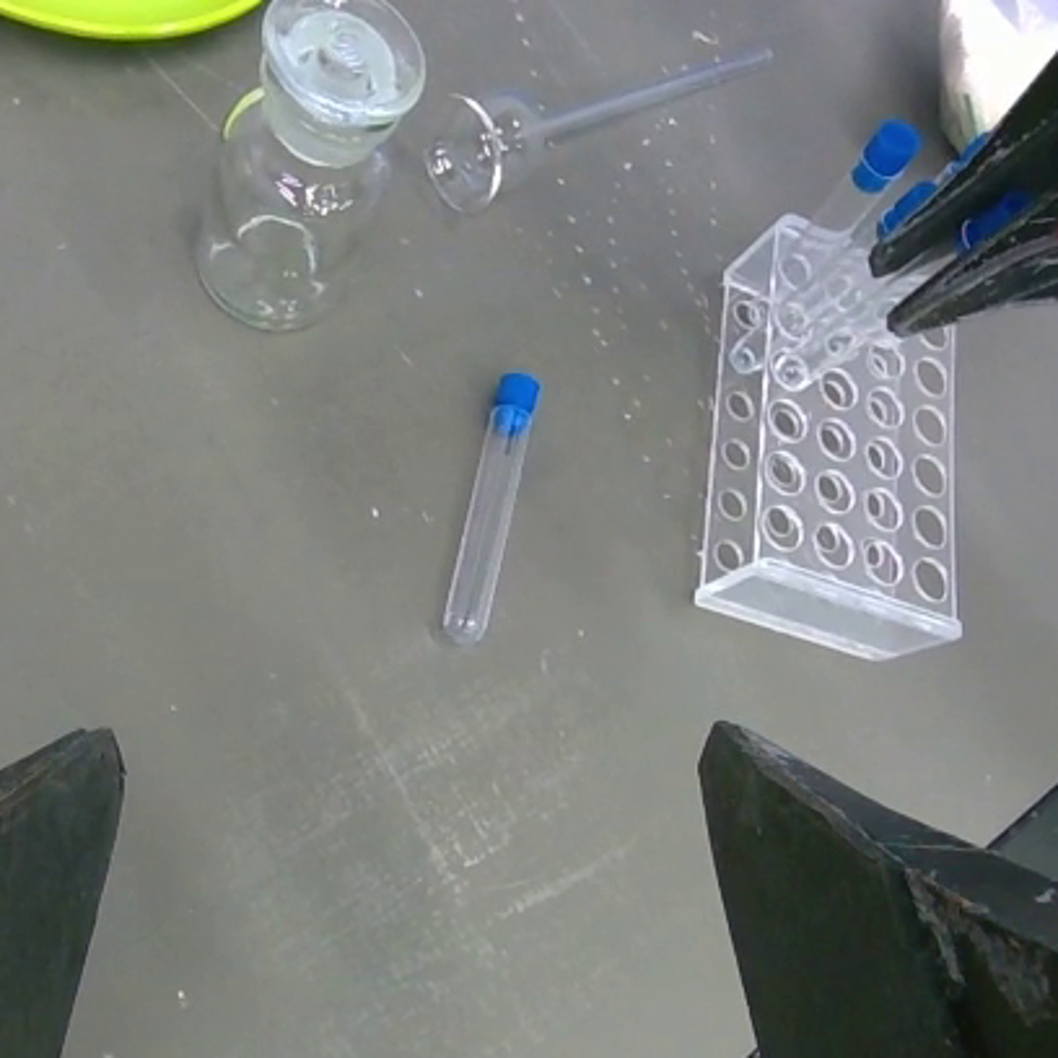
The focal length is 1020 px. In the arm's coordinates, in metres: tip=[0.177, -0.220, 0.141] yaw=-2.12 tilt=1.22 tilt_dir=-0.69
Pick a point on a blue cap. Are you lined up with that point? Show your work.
Blue cap: pixel (895, 141)
Where the gripper would land if lowered straight down: (250, 843)
Gap right in the image ≈ 0.156 m
Gap up in the image ≈ 0.188 m
Image right, in the arm's axes = (cos(yaw), sin(yaw)) = (cos(-2.12), sin(-2.12)) = (-0.522, -0.853)
Image up, in the arm's axes = (-sin(yaw), cos(yaw)) = (0.853, -0.522)
Move = gap right * image right + gap up * image up = 0.156 * (-0.522, -0.853) + 0.188 * (0.853, -0.522) = (0.079, -0.231) m
Goal = tip + move = (0.177, -0.220) + (0.079, -0.231) = (0.256, -0.451) m
Distance to move = sqrt(0.079^2 + (-0.231)^2) = 0.244 m
Lined up (within 0.02 m)? 0.244 >= 0.02, so no
